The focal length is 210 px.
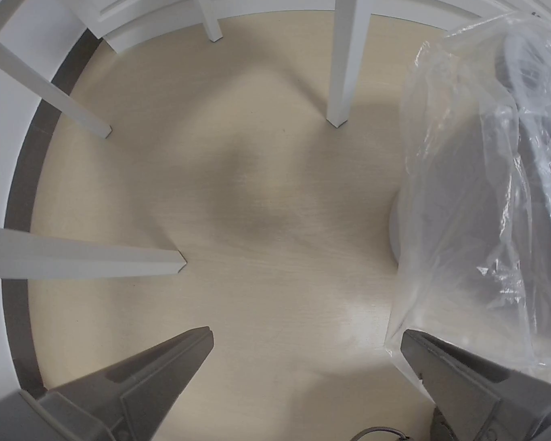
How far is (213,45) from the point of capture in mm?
396

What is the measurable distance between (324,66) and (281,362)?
0.501 meters

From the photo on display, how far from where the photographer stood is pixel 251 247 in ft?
0.961

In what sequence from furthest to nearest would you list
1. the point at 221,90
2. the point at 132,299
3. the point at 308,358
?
the point at 221,90 → the point at 132,299 → the point at 308,358

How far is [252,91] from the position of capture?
0.346m

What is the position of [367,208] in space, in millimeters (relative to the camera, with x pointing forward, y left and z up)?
(275, -128, 18)

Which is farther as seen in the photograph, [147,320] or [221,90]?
[221,90]

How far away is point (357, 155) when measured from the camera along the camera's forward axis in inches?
11.48

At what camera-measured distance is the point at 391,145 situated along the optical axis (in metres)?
0.287

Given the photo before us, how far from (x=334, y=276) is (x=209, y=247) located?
18.4 cm

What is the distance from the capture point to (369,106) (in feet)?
1.001

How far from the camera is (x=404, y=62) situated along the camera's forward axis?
0.312 metres

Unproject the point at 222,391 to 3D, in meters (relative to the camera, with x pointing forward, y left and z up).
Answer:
(0.262, 0.090, -0.260)

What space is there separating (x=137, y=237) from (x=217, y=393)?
0.286m

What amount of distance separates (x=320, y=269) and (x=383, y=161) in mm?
186

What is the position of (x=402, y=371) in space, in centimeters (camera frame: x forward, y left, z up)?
(22.2, -17.8, -21.9)

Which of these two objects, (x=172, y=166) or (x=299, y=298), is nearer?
(x=299, y=298)

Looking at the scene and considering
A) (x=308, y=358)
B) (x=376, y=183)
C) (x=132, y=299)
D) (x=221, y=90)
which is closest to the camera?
(x=308, y=358)

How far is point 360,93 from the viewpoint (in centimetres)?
31.3

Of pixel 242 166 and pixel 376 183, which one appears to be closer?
pixel 376 183

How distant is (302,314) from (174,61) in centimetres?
59.6

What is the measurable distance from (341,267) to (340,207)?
0.082 metres

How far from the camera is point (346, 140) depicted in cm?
29.9
